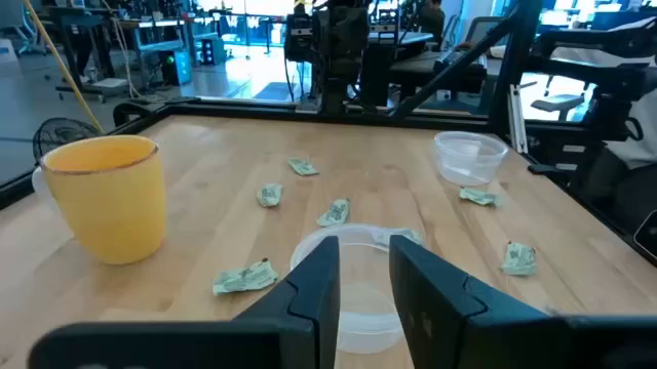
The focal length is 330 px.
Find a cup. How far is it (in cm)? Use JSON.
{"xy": [97, 177], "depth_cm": 25.4}
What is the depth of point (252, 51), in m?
4.614
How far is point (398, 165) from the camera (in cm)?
54.3
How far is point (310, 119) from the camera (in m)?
0.736
